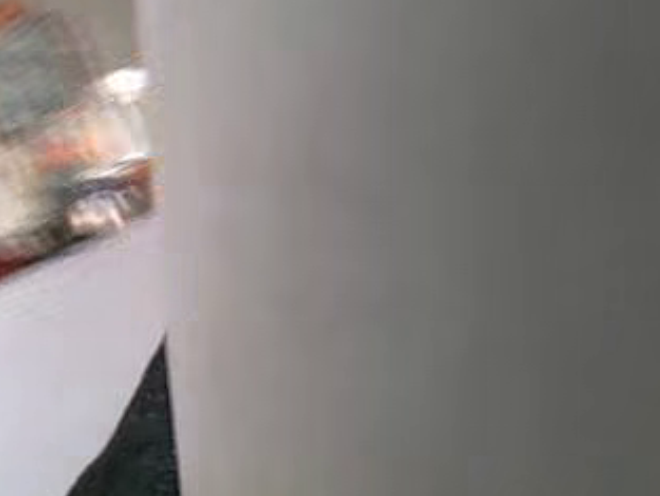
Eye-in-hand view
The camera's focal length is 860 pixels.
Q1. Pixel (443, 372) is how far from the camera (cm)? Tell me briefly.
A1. Depth: 5.2 centimeters.

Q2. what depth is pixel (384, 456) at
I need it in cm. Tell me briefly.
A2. About 5.4 centimeters from the camera.

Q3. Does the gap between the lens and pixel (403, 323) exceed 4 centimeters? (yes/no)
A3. yes

